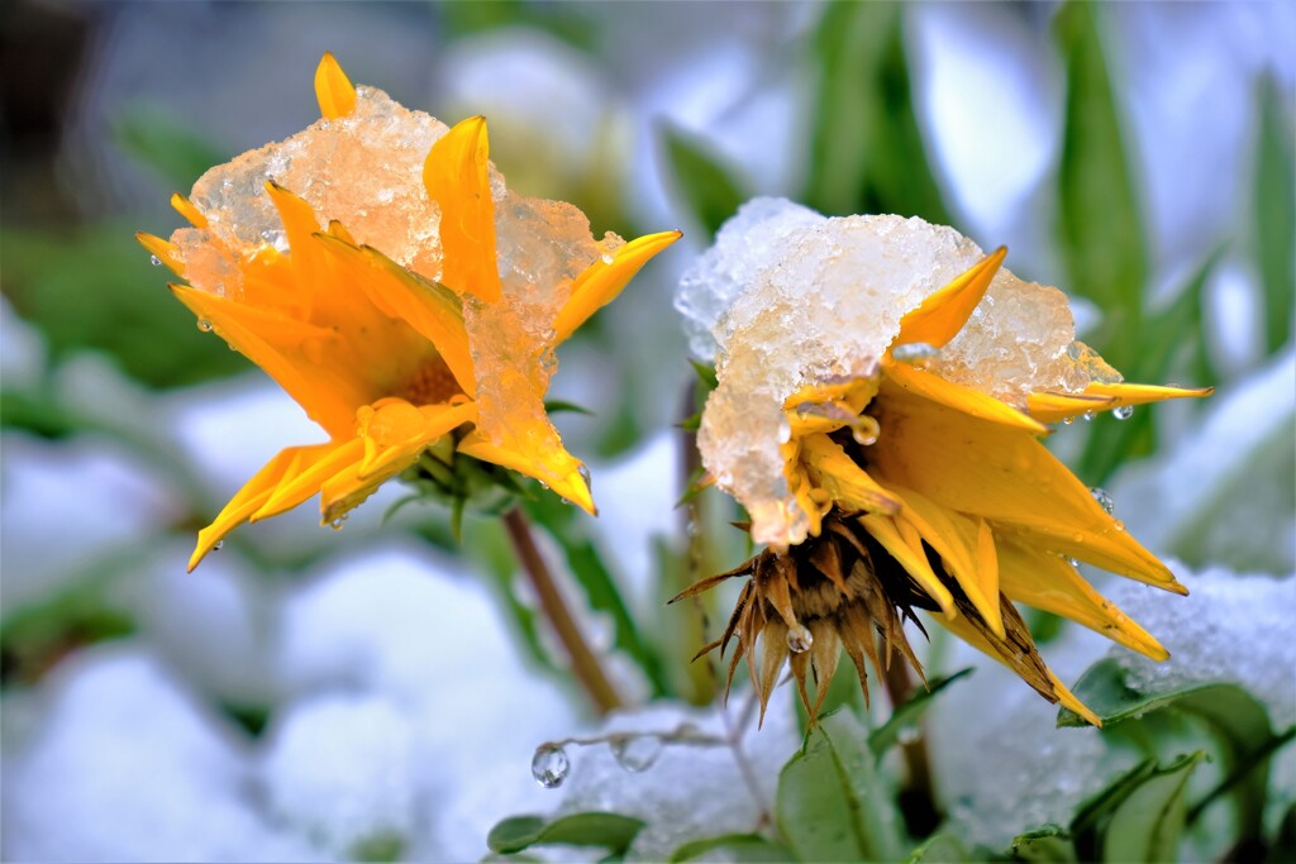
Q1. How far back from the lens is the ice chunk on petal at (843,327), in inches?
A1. The ice chunk on petal at (843,327) sits about 6.5 in away.

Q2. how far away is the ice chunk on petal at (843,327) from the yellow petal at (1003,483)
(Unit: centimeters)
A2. Just about 2.1 cm.

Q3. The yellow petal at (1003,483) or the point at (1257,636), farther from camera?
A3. The point at (1257,636) sits farther back.

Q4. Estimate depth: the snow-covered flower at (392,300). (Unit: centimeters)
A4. The snow-covered flower at (392,300) sits about 17.1 cm away.

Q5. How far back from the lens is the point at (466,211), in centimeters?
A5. It's 17.1 cm away.

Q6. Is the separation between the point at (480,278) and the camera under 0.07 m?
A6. nope

